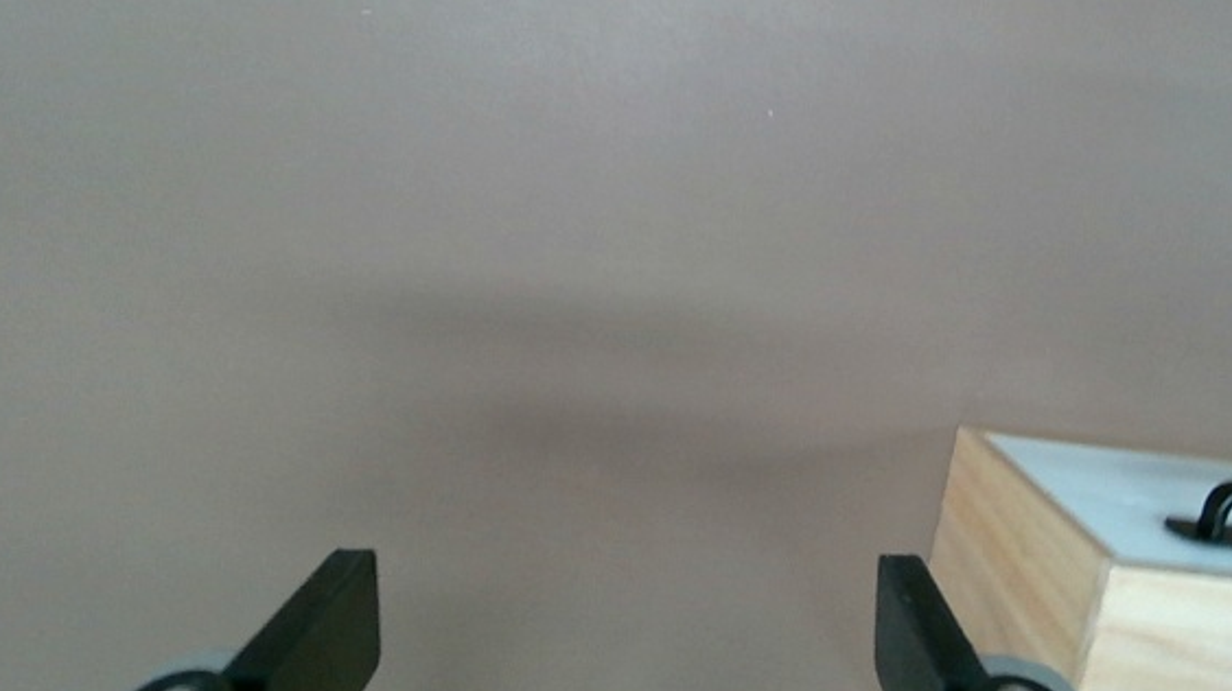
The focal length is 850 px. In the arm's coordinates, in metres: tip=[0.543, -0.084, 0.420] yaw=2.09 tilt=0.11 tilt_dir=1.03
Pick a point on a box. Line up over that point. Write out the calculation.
Box: at (1114, 595)
Where the gripper would land: (636, 232)
Error right in the picture ≈ 0.239 m
Error up in the picture ≈ -0.161 m
Picture right, in the arm's axes = (cos(yaw), sin(yaw)) = (cos(2.09), sin(2.09)) = (-0.496, 0.868)
Picture up, in the arm's axes = (-sin(yaw), cos(yaw)) = (-0.868, -0.496)
Move = error right · picture right + error up · picture up = 0.239 · (-0.496, 0.868) + (-0.161) · (-0.868, -0.496) = (0.021, 0.287) m
Goal = tip + move = (0.543, -0.084) + (0.021, 0.287) = (0.564, 0.203) m
Length of the move = √(0.021² + 0.287²) = 0.288 m
Already lined up (within 0.02 m)? 0.288 ≥ 0.02, so no
